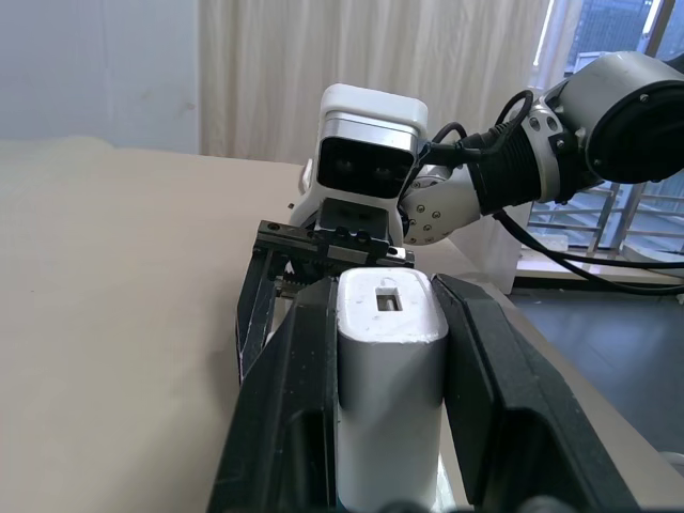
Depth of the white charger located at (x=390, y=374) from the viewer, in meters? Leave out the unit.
0.080
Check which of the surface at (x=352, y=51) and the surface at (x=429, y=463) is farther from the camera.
surface at (x=352, y=51)
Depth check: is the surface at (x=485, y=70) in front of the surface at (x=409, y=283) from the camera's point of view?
no
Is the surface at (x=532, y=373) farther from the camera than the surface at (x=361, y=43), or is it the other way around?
surface at (x=361, y=43)
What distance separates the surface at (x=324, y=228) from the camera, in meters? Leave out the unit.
0.199
